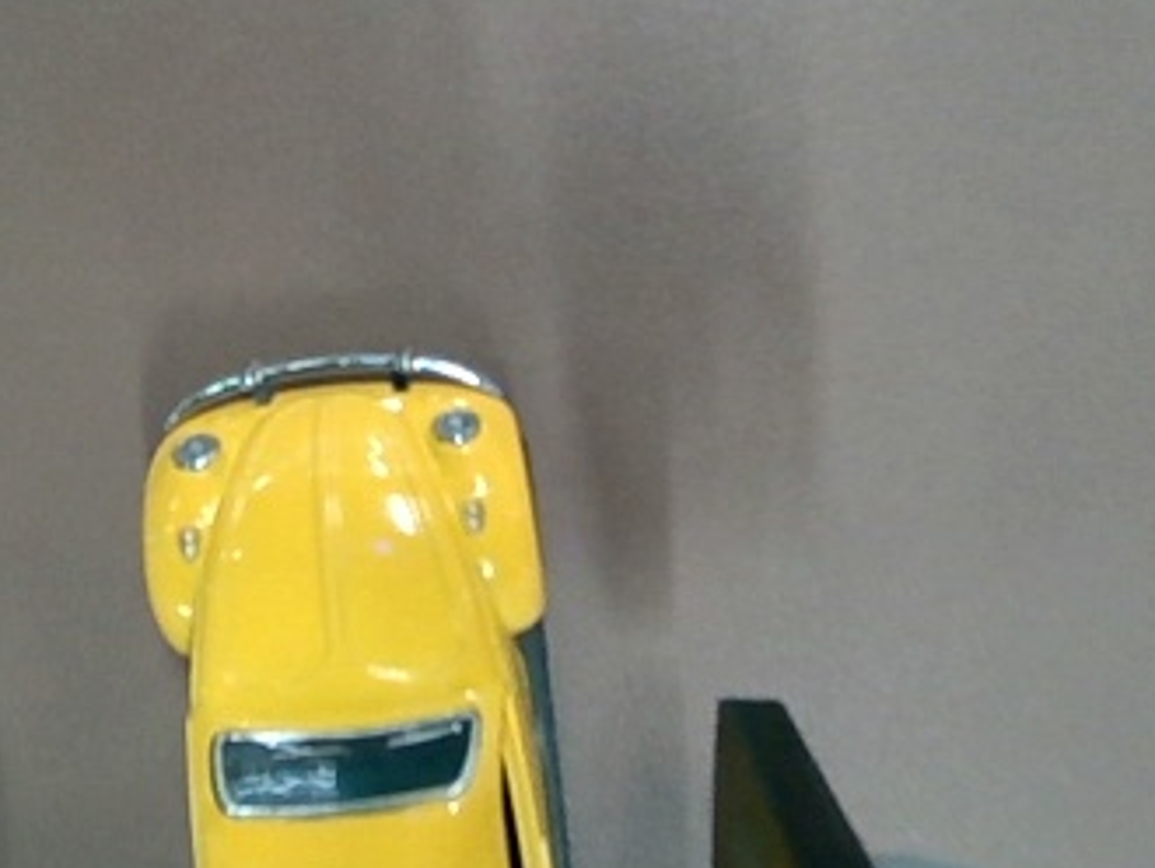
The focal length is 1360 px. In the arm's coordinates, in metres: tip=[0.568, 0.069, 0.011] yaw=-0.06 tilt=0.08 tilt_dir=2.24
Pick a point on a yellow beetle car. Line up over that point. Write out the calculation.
Yellow beetle car: pixel (344, 565)
Spot straight below the gripper: (339, 729)
Gap right in the picture ≈ 0.003 m
Gap up in the picture ≈ 0.025 m
Picture right, in the arm's axes = (cos(yaw), sin(yaw)) = (cos(-0.06), sin(-0.06)) = (0.998, -0.060)
Picture up, in the arm's axes = (-sin(yaw), cos(yaw)) = (0.060, 0.998)
Move = gap right × picture right + gap up × picture up = 0.003 × (0.998, -0.060) + 0.025 × (0.060, 0.998) = (0.004, 0.025) m
New position = tip + move = (0.568, 0.069) + (0.004, 0.025) = (0.572, 0.094) m
Length of the move = √(0.004² + 0.025²) = 0.025 m
Lined up already (within 0.02 m)? 0.025 ≥ 0.02, so no
